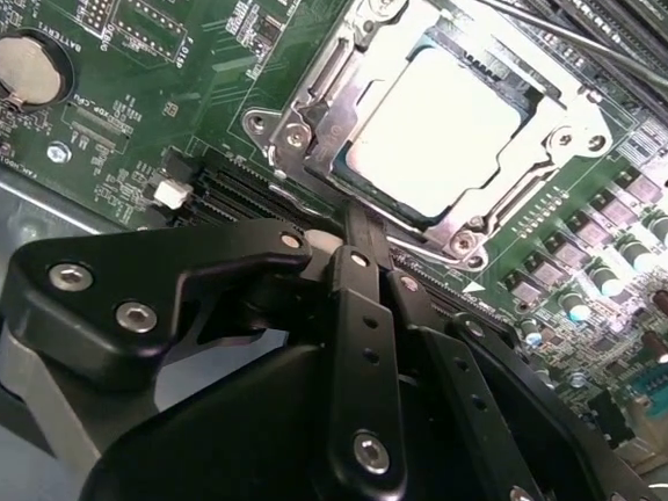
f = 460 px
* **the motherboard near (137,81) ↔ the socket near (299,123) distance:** 5.3 cm
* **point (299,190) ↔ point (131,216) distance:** 6.5 cm
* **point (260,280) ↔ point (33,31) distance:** 10.8 cm
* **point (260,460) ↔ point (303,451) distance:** 0.7 cm
